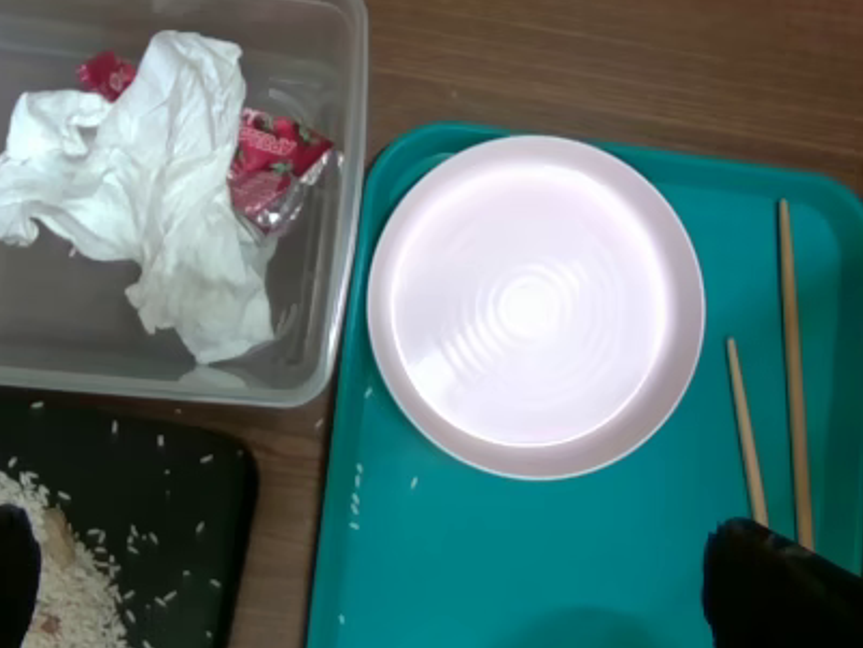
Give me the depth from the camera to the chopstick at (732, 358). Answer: 40.4 cm
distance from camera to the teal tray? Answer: 38.6 cm
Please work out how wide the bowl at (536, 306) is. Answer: 18.7 cm
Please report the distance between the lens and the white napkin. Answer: 34.6 cm
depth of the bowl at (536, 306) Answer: 39.6 cm
